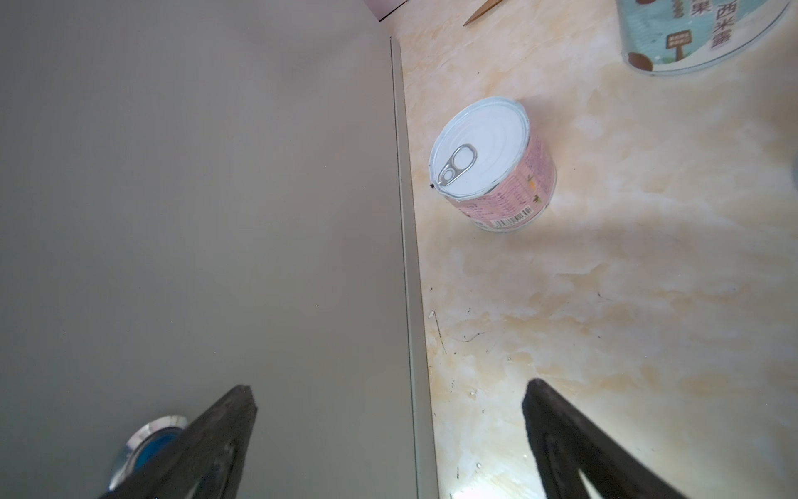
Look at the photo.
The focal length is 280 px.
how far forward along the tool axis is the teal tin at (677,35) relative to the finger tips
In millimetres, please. Something like 132 mm.
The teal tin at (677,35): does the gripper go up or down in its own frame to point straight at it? The gripper should go up.
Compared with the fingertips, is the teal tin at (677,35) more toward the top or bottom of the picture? The teal tin at (677,35) is closer to the top edge than the fingertips.
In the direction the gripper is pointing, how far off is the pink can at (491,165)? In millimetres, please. Estimated 122 mm.
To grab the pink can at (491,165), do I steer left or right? The answer is right.
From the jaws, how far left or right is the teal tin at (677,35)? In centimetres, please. Maybe 17.3 cm right.
